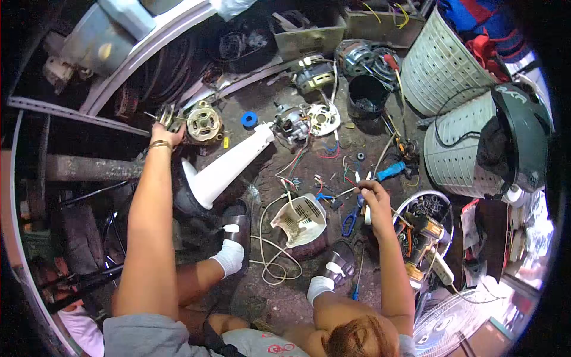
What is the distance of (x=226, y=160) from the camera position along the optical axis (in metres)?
0.499

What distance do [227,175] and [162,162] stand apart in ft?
0.678

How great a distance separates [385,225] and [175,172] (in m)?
0.520

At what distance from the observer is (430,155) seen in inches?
16.96

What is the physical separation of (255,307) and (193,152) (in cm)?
65.4

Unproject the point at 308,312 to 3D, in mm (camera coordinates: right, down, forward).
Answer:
(117, 527, 577)

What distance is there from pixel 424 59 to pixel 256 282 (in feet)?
3.009

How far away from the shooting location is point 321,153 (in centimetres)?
57.1

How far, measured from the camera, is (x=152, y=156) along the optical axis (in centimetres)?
30.3

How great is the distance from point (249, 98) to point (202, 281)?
0.599 m

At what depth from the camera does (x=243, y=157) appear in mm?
505

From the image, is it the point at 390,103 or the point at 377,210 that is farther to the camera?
the point at 390,103

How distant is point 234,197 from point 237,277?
313mm

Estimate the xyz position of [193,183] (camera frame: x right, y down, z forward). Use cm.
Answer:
(-22.7, 1.2, 45.5)

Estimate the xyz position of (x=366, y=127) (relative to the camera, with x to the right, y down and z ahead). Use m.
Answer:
(0.291, -0.173, 0.544)

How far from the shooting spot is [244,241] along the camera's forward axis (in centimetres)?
57.0

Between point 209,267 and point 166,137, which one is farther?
point 209,267

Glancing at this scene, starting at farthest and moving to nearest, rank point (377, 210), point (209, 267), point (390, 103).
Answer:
point (390, 103) → point (209, 267) → point (377, 210)

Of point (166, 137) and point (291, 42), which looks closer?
point (166, 137)

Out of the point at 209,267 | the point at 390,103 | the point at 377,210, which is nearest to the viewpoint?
the point at 377,210

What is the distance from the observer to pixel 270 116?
60.6 centimetres

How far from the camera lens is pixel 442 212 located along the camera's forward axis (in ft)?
1.397

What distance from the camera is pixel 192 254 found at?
0.471 metres
